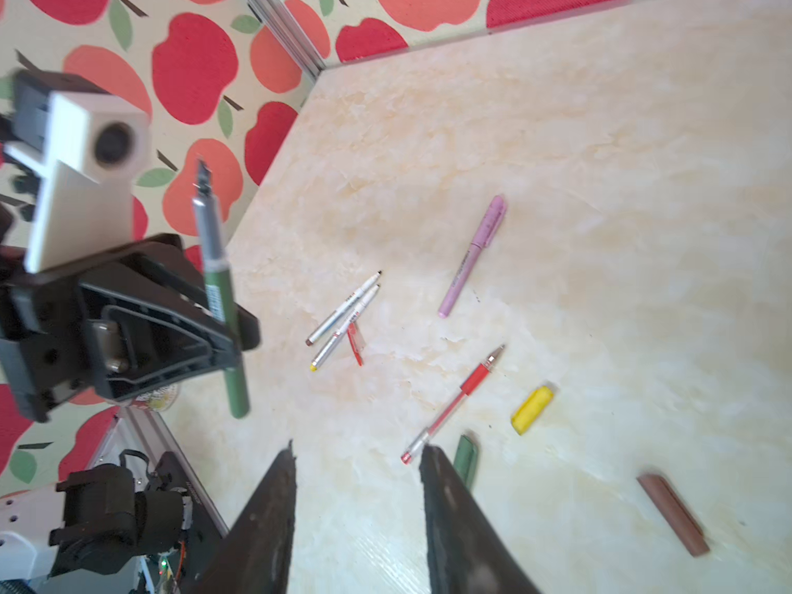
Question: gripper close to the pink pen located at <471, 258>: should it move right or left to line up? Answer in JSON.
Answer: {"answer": "right"}

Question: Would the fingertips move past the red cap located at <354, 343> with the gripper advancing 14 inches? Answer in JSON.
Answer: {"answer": true}

